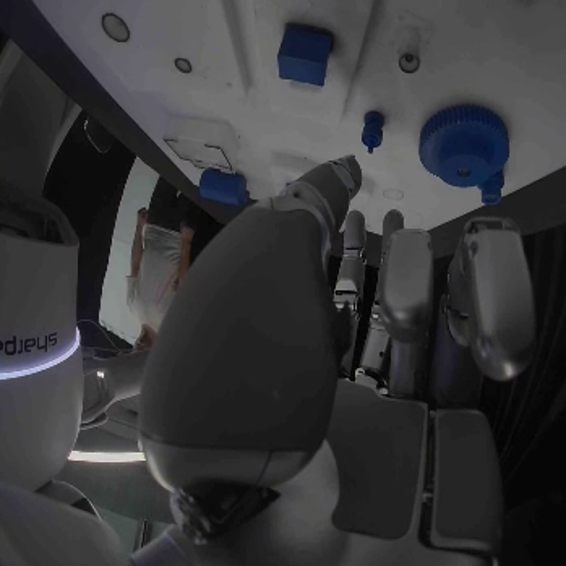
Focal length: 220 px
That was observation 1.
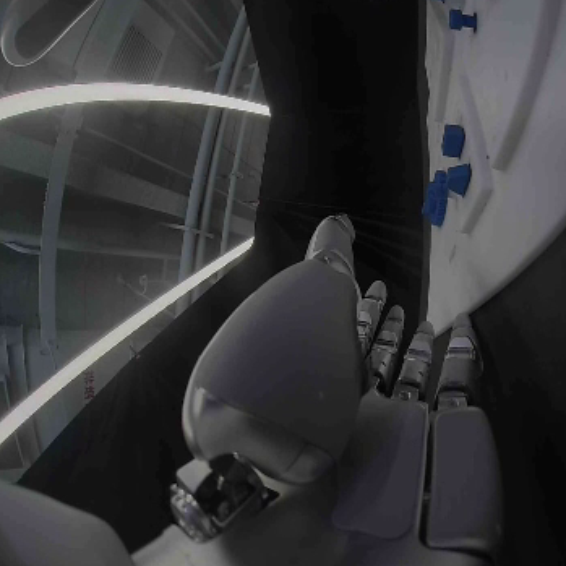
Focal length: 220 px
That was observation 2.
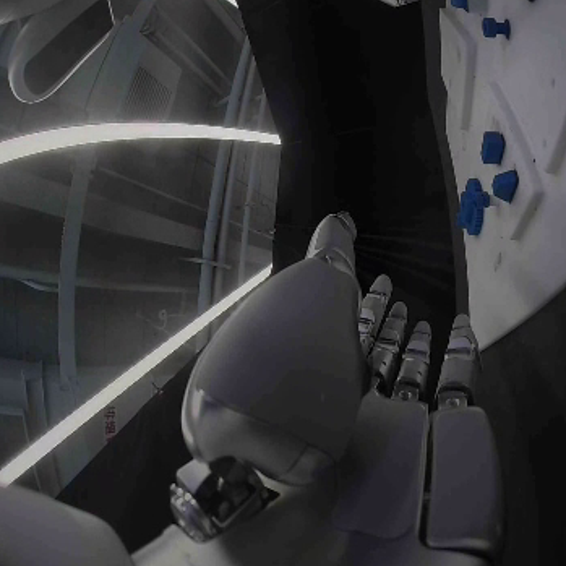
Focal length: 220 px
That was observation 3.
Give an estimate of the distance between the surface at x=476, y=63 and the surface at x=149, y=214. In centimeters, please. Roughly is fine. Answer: ~269 centimeters
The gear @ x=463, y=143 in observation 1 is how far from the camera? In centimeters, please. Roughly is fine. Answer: Roughly 8 centimeters.
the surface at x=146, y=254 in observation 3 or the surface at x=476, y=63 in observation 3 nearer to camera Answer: The nearer one is the surface at x=476, y=63 in observation 3.
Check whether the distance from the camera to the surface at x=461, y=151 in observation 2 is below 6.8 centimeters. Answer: No.
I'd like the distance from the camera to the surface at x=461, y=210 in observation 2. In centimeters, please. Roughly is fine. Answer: Looks like 13 centimeters.
